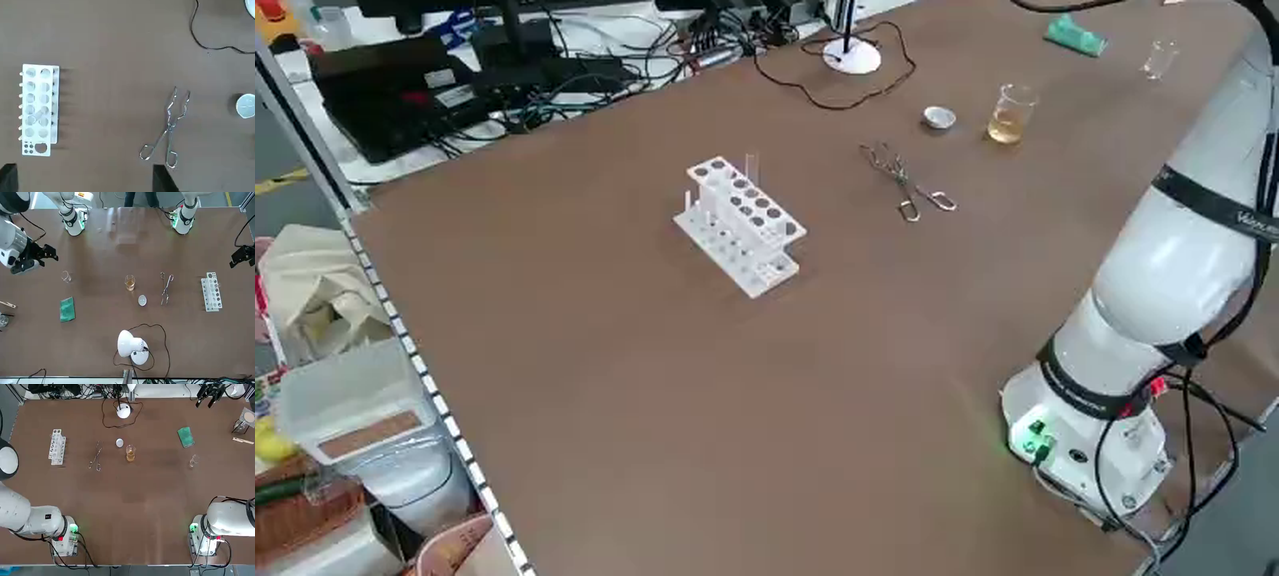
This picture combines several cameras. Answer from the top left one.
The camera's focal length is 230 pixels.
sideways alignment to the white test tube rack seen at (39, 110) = 13.9 cm left
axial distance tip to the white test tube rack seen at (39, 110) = 39.1 cm
